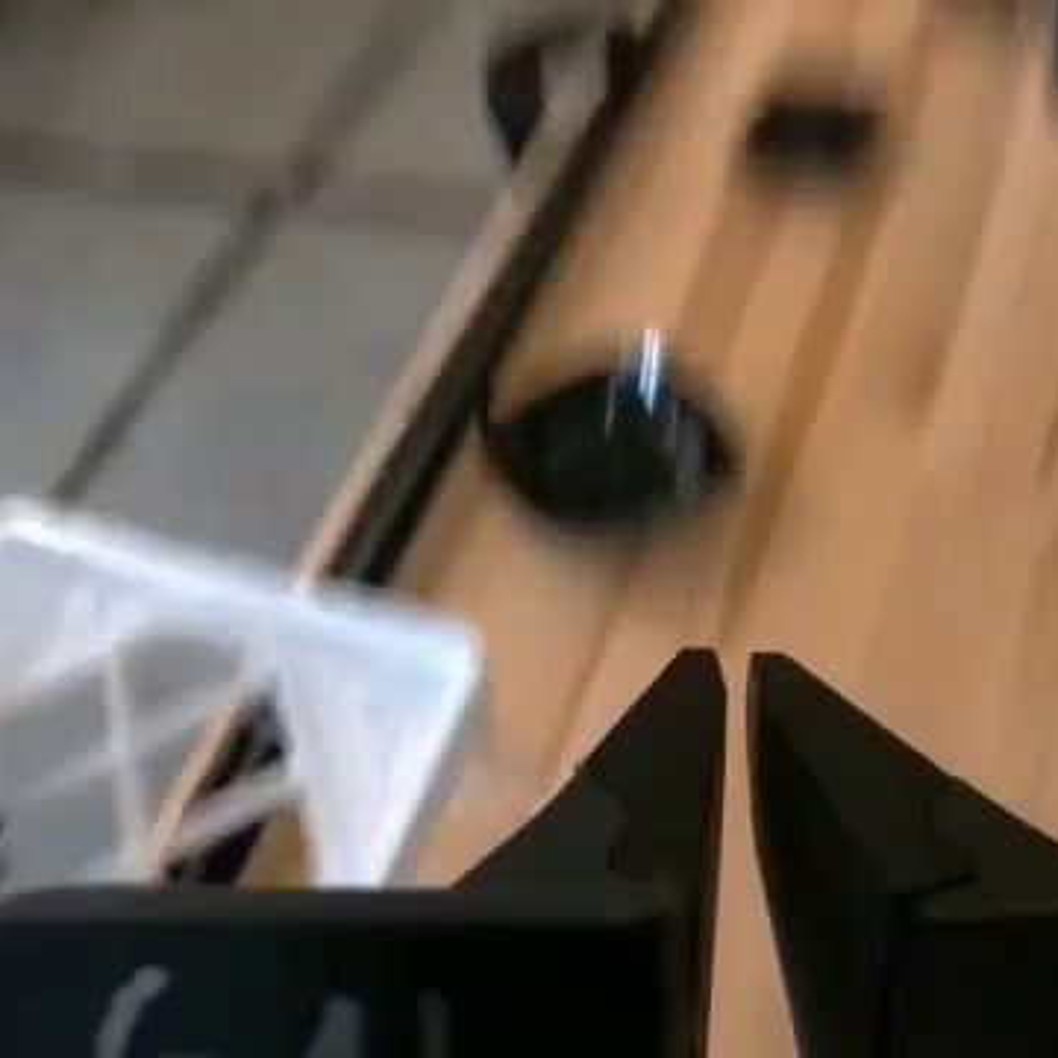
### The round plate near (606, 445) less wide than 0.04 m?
Nope

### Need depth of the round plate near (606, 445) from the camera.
15 in, roughly.

